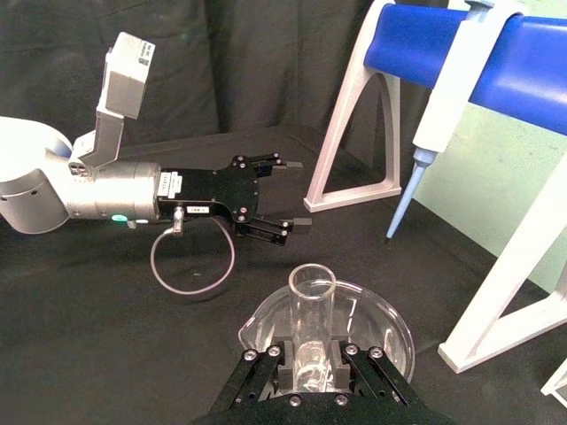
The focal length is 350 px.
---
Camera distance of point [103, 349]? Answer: 32 cm
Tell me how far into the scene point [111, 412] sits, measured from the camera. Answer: 28 cm
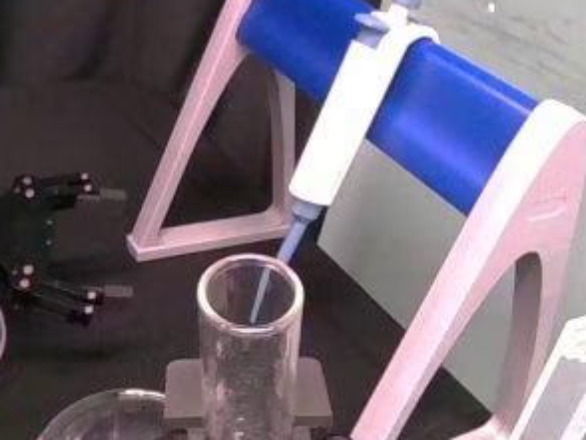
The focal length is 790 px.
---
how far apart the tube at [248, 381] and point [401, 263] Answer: 99 cm
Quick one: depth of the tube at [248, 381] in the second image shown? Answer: 13 cm
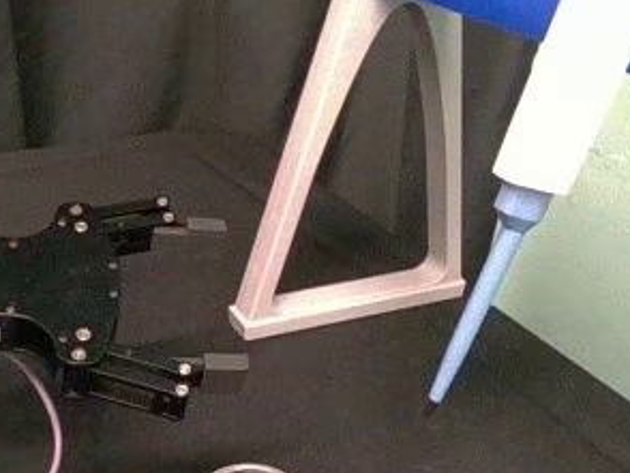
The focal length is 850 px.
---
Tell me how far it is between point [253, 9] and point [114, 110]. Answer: 16 cm
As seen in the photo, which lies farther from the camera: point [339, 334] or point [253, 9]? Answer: point [253, 9]
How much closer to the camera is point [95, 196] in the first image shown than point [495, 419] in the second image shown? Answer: 27 cm
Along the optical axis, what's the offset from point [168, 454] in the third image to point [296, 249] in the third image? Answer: 22 cm
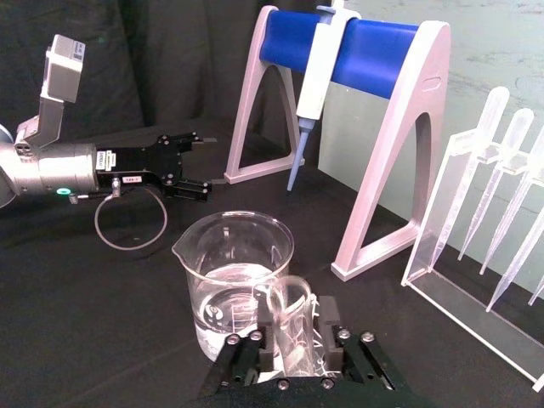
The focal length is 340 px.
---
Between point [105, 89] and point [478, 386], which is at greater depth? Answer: point [105, 89]
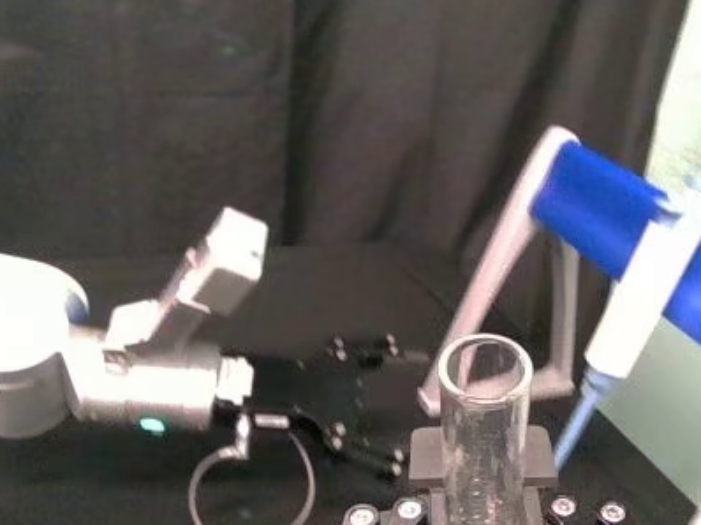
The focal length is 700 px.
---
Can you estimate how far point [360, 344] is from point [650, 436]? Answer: 69 cm
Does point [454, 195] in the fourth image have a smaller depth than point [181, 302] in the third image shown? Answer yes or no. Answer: yes
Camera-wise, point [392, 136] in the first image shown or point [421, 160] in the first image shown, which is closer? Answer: point [421, 160] in the first image shown
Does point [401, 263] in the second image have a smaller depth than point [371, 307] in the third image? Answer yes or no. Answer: no
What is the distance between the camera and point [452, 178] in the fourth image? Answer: 32 cm
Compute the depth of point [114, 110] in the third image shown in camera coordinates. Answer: 79 cm
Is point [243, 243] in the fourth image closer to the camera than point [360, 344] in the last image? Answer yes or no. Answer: yes
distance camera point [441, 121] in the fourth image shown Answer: 36 cm
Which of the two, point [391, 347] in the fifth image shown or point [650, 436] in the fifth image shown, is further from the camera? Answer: point [650, 436] in the fifth image shown
